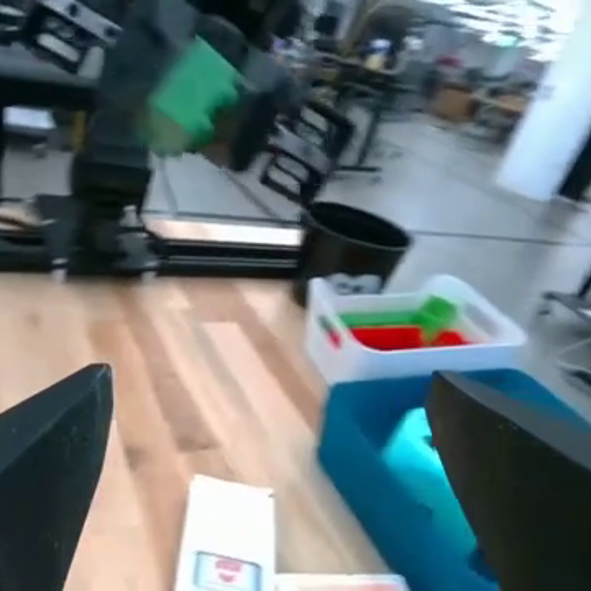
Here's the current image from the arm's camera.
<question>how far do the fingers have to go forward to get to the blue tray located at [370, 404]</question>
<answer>12.4 in</answer>
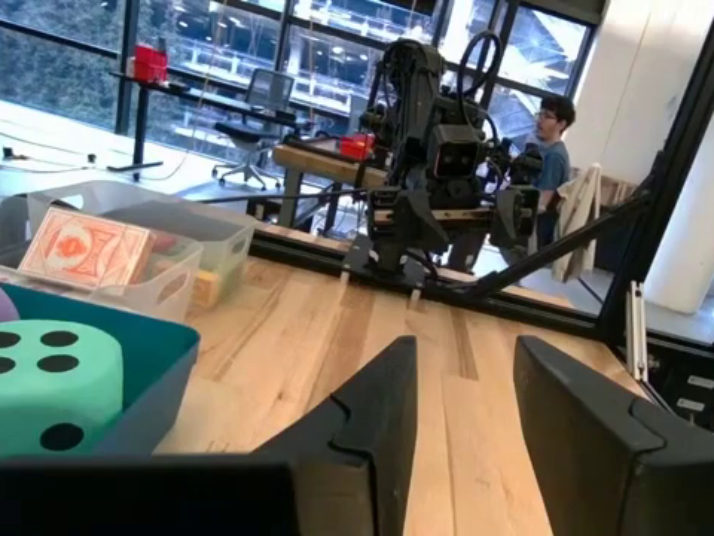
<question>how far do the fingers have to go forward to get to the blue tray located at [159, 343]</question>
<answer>8.1 in</answer>
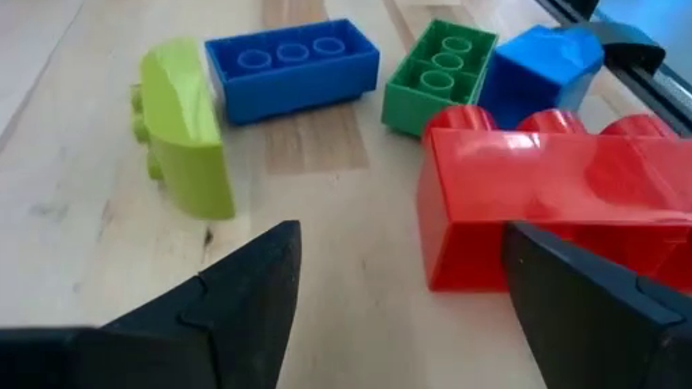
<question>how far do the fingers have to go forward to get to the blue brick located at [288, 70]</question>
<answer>2.8 in</answer>
